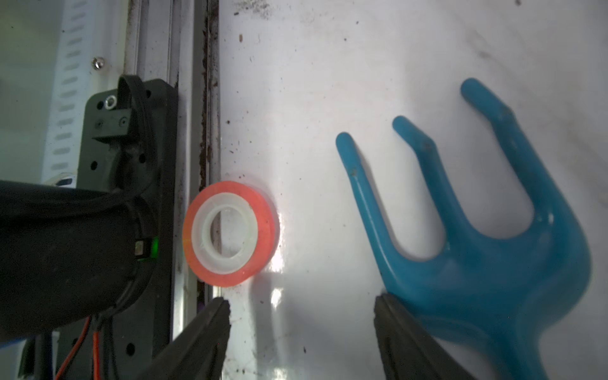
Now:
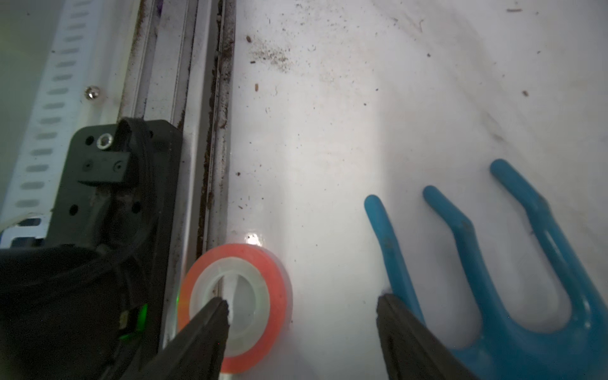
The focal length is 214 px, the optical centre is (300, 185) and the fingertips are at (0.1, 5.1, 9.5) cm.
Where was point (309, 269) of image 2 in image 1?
[294, 201]
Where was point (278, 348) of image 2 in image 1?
[268, 267]
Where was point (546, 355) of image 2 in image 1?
[510, 259]
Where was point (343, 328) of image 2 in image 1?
[324, 248]
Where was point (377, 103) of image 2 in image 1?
[357, 37]
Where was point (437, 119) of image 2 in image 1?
[418, 44]
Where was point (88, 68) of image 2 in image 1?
[93, 41]
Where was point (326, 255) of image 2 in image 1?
[308, 187]
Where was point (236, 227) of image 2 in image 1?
[228, 170]
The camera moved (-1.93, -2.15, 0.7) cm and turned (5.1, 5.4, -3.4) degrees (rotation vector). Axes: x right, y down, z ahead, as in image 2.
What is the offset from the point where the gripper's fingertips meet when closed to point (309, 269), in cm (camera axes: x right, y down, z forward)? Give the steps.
In image 1: (294, 201)
Lens distortion: small
With the camera's turn undone = (294, 201) rotated by (-5.1, -5.4, 3.4) degrees = (272, 220)
Shift in y = 220 - 269 = -49 px
Pixels from centre = 220 - 185 = 35 px
Depth = (focal length * move down - pixels from centre * move ahead) / shift = (214 * (-2.15) - 35 * 0.7) / (-49) = (-460.1 - 24.5) / (-49) = -484.6 / (-49) = 9.9 cm
Right of the camera: about 0.4 cm
Down from the camera: about 3.7 cm
Offset = (right, down, depth) - fingertips = (0.4, 3.7, 9.9) - (0.1, 5.1, 9.5) = (0.3, -1.4, 0.4) cm
Between the fingers? maybe
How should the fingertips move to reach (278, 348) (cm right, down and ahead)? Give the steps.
In image 1: (268, 267)
Lens distortion: small
With the camera's turn undone = (268, 267) rotated by (-5.1, -5.4, 3.4) degrees = (240, 289)
Shift in y = 289 - 348 = -59 px
Pixels from centre = 289 - 185 = 104 px
Depth = (focal length * move down - pixels from centre * move ahead) / shift = (214 * (-2.15) - 104 * 0.7) / (-59) = (-460.1 - 72.8) / (-59) = -532.9 / (-59) = 9.0 cm
Right of the camera: about -0.9 cm
Down from the camera: about 6.4 cm
Offset = (right, down, depth) - fingertips = (-0.9, 6.4, 9.0) - (0.1, 5.1, 9.5) = (-1.0, 1.3, -0.5) cm
Between the fingers? maybe
